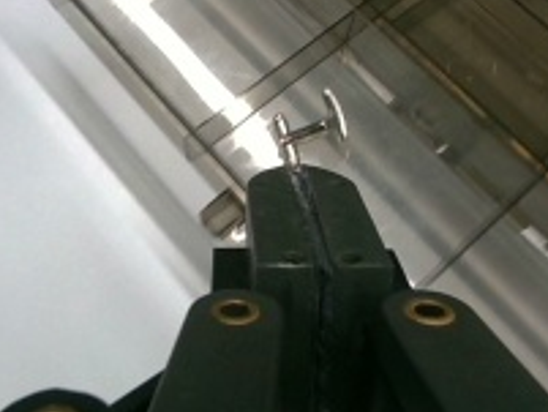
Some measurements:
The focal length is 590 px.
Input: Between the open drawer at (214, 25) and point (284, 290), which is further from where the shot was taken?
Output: The open drawer at (214, 25).
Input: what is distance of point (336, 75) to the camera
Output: 0.230 m.
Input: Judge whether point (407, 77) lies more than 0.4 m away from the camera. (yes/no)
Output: No.
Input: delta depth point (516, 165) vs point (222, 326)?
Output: 0.137 m.
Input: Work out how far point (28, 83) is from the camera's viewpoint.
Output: 0.210 m.
